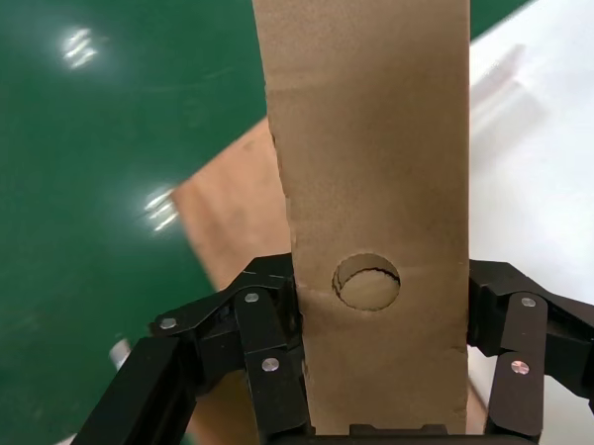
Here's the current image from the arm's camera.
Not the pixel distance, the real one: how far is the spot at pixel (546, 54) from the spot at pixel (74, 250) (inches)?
Approximately 31 in.
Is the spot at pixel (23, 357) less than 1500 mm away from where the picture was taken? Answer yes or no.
yes
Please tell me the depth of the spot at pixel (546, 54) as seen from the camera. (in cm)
It's about 53 cm away.
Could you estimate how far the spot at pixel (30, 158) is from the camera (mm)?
Looks like 773 mm.
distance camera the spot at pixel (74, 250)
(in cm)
77 cm or so.
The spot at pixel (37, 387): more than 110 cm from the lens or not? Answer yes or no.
no
